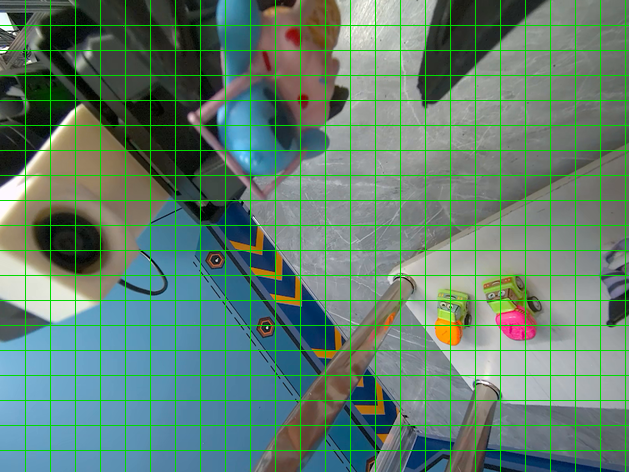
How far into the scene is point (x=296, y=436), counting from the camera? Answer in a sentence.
From where the picture was taken, point (x=296, y=436) is about 20.8 centimeters away.

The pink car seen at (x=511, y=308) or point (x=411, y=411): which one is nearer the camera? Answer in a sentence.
Weighing the pink car seen at (x=511, y=308) against point (x=411, y=411) for camera distance, the nearer is the pink car seen at (x=511, y=308).

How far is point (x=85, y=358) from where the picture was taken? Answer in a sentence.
From the lens, point (x=85, y=358) is about 46.5 centimeters away.

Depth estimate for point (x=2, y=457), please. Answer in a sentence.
Measured from the camera, point (x=2, y=457) is 38.2 centimeters away.

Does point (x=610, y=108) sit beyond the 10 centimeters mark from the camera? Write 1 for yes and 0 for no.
1

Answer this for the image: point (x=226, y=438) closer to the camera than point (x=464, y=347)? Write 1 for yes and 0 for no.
0

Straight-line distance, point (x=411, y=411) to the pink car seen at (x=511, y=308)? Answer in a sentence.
From point (x=411, y=411) to the pink car seen at (x=511, y=308) it is 46.2 centimeters.

